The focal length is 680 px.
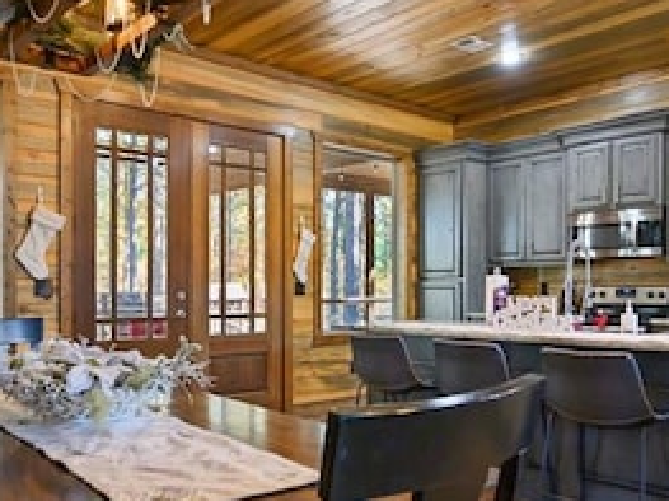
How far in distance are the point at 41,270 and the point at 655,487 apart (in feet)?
11.2

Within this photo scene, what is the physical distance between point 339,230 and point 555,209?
6.68 feet

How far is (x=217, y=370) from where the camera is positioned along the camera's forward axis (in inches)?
191

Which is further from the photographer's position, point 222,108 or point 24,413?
point 222,108

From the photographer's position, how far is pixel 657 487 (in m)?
3.23

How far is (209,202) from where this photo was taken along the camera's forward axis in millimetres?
4892

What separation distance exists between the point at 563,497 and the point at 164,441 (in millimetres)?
2604

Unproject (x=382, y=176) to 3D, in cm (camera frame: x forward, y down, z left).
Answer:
(716, -74, -46)

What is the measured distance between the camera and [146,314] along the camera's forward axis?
4482 millimetres

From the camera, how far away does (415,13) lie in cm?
442

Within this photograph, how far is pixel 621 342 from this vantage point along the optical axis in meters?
3.18

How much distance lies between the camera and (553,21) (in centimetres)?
463

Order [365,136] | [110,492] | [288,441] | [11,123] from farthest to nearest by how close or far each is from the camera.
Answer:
[365,136], [11,123], [288,441], [110,492]

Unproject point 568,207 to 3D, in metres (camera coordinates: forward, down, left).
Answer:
(5.82, -0.33, -1.87)

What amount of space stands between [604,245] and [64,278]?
407cm

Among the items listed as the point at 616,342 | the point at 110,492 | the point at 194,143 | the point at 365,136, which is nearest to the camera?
the point at 110,492

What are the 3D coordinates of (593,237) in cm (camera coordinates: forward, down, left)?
(568, -8, -202)

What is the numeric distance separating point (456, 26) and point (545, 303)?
1890 mm

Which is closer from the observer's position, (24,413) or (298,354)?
(24,413)

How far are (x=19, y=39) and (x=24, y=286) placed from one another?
222cm

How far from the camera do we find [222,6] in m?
4.20

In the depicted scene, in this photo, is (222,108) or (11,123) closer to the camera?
(11,123)

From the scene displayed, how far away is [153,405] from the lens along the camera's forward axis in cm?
184
